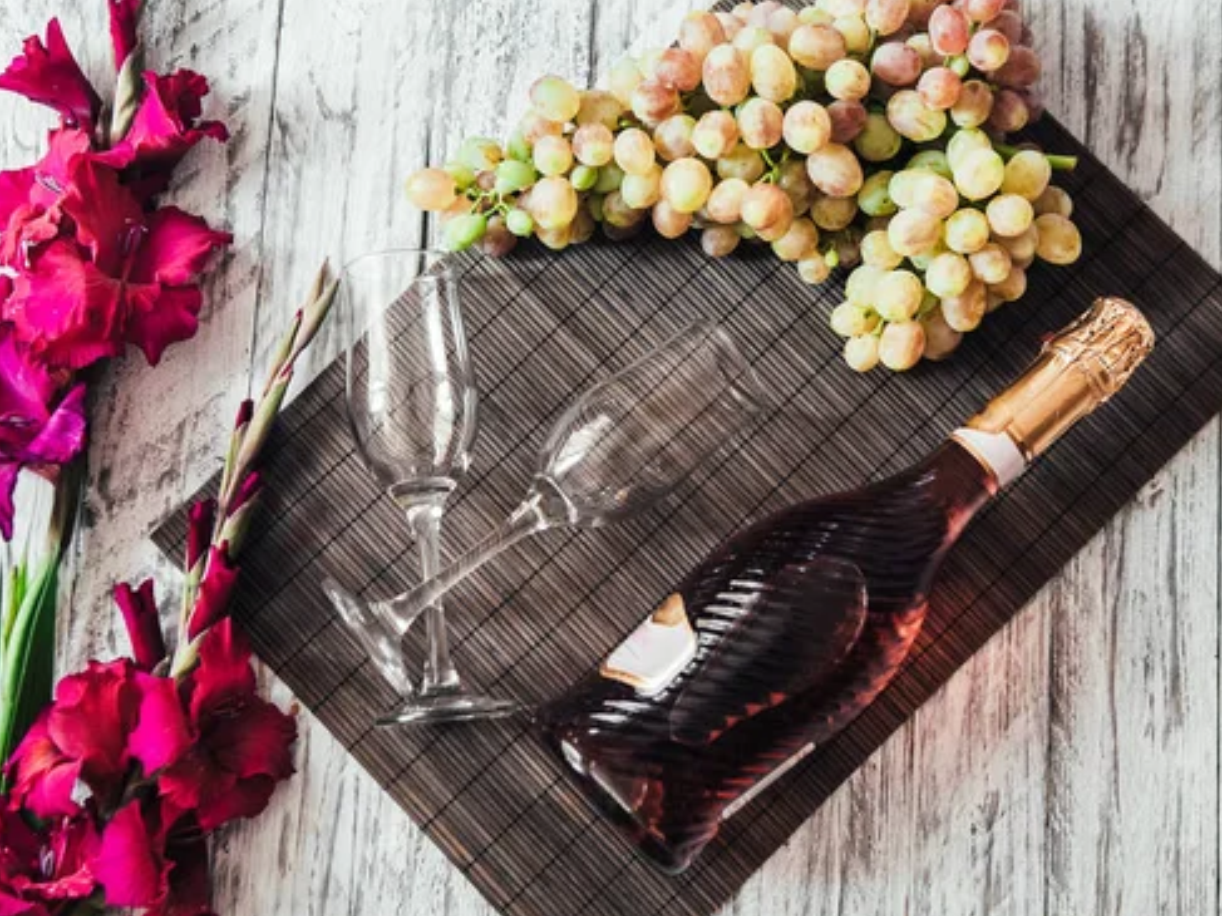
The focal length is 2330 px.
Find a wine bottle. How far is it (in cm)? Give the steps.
Location: (809, 616)
Edges: (593, 801), (1140, 314)
Span in pixels = √((1140 - 593)² + (801 - 314)²) = 732 px
True span ≈ 30.5 cm
Distance = focal length × true span / span in pixels = 2330 × 30.5 / 732 = 97.1 cm
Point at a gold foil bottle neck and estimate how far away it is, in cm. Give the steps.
Location: (1070, 377)
Edges: (987, 432), (1140, 314)
Span in pixels = √((1140 - 987)² + (432 - 314)²) = 193 px
True span ≈ 7.8 cm
Distance = focal length × true span / span in pixels = 2330 × 7.8 / 193 = 94.2 cm
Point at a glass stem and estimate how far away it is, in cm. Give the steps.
Location: (435, 611)
Edges: (425, 505), (440, 691)
Span in pixels = √((440 - 425)² + (691 - 505)²) = 187 px
True span ≈ 8.0 cm
Distance = focal length × true span / span in pixels = 2330 × 8.0 / 187 = 99.7 cm
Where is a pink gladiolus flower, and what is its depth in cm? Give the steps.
Location: (229, 739)
Edges: (222, 824), (229, 621)
Span in pixels = √((229 - 222)² + (824 - 621)²) = 203 px
True span ≈ 8.9 cm
Distance = focal length × true span / span in pixels = 2330 × 8.9 / 203 = 102.2 cm
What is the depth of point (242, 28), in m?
1.109
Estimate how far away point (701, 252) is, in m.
1.057
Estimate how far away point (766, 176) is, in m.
0.993
